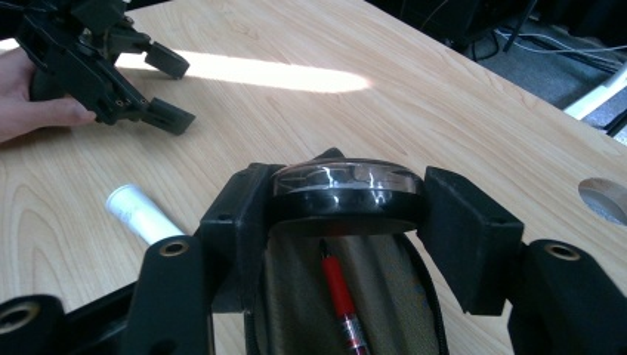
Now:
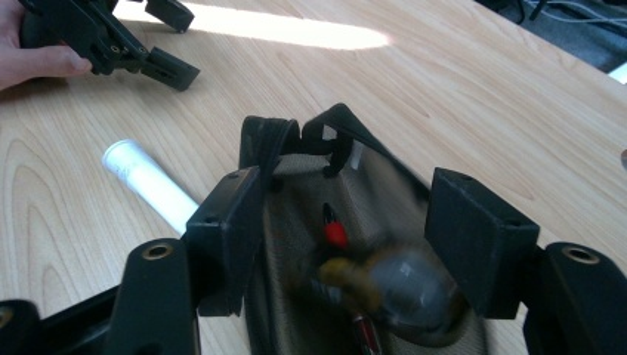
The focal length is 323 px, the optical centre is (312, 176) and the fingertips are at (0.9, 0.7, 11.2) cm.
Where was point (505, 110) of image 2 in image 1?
[474, 146]
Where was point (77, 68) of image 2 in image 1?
[82, 118]
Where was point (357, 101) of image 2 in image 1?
[340, 141]
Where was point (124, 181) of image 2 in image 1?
[126, 223]
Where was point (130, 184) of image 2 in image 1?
[132, 225]
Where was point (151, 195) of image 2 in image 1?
[151, 234]
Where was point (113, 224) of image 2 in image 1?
[114, 264]
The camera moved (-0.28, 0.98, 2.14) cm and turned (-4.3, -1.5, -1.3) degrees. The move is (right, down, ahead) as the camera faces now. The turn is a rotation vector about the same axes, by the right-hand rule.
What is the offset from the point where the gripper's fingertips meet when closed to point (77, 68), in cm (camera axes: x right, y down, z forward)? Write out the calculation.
In image 1: (82, 118)
Lens distortion: small
With the camera's turn undone = (82, 118) rotated by (4.3, 1.5, 1.3) degrees = (92, 89)
Shift in y = 89 - 68 = 21 px
Pixels from centre = 89 - 176 = -87 px
Depth = (focal length · move down - pixels from centre · move ahead) / shift = (323 · 0.98 - (-87) · 2.14) / 21 = (316.54 - (-186.18)) / 21 = 502.72 / 21 = 23.9 cm
Right of the camera ≈ -17.6 cm
Down from the camera ≈ -8.1 cm
From the fingertips = (right, down, depth) - fingertips = (-17.6, -8.1, 23.9) - (0.9, 0.7, 11.2) = (-18.5, -8.8, 12.7) cm
Would closing now pinch that exact spot? no
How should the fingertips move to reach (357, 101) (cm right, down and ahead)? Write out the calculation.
In image 1: (340, 141)
Lens distortion: small
With the camera's turn undone = (340, 141) rotated by (4.3, 1.5, 1.3) degrees = (350, 117)
Shift in y = 117 - 101 = 16 px
Pixels from centre = 117 - 176 = -59 px
Depth = (focal length · move down - pixels from centre · move ahead) / shift = (323 · 0.98 - (-59) · 2.14) / 16 = (316.54 - (-126.26)) / 16 = 442.8 / 16 = 27.7 cm
Right of the camera = (x - centre x) · depth / focal length = (357 - 312) · 27.7 / 323 = 3.9 cm
Down from the camera = (y - centre y) · depth / focal length = (101 - 176) · 27.7 / 323 = -6.4 cm
From the fingertips = (right, down, depth) - fingertips = (3.9, -6.4, 27.7) - (0.9, 0.7, 11.2) = (3.0, -7.1, 16.5) cm
Would closing now pinch that exact spot? no
